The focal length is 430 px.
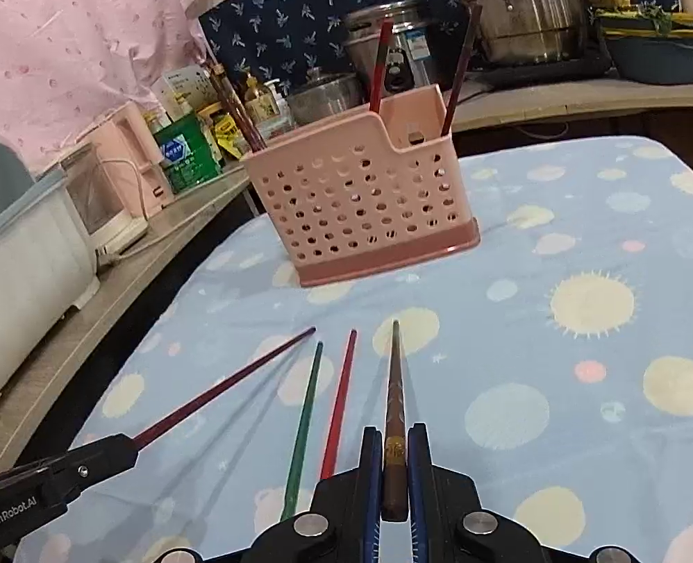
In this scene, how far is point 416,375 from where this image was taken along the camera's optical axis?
0.910 feet

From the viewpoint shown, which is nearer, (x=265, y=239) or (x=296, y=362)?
(x=296, y=362)

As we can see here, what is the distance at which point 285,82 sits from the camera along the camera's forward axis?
4.409 feet

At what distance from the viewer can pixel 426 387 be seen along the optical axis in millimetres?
266

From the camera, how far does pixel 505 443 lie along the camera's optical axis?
0.677 feet

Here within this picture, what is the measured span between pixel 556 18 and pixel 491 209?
0.604 m

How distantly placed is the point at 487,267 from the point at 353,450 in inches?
7.47

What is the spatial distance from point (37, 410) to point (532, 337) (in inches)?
18.58

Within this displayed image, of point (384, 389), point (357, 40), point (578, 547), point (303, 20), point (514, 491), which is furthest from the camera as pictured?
point (303, 20)

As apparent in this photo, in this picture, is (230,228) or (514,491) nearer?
(514,491)

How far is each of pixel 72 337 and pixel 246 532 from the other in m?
0.381

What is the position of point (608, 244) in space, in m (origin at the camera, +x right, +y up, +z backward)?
(0.213, 0.037, -0.307)

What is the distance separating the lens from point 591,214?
35.2 cm

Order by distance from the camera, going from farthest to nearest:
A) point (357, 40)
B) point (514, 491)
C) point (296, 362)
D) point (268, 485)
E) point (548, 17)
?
1. point (357, 40)
2. point (548, 17)
3. point (296, 362)
4. point (268, 485)
5. point (514, 491)

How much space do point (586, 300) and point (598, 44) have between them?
838 millimetres

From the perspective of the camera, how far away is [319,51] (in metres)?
1.239

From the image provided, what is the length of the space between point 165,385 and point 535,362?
0.341 metres

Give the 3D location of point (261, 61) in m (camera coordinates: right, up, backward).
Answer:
(-0.300, 0.744, -1.300)

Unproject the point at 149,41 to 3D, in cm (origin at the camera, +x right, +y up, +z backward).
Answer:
(-60.4, 73.0, -105.1)

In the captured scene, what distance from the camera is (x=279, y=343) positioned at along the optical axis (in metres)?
0.376

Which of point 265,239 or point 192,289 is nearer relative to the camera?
point 192,289

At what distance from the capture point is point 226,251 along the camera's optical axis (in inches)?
25.07

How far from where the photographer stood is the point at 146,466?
12.09 inches
